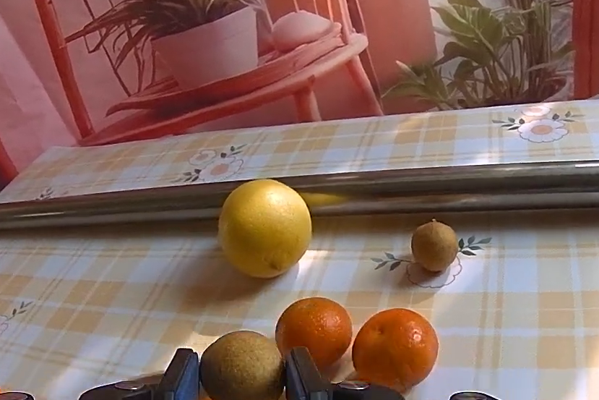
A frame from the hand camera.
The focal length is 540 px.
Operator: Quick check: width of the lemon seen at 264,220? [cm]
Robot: My estimate is 5.4 centimetres.
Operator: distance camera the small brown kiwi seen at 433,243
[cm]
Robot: Depth: 27.5 centimetres.
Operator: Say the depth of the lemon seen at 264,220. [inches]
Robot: 11.9 inches, roughly.
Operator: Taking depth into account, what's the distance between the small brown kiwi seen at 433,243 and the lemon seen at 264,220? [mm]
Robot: Just about 94 millimetres.
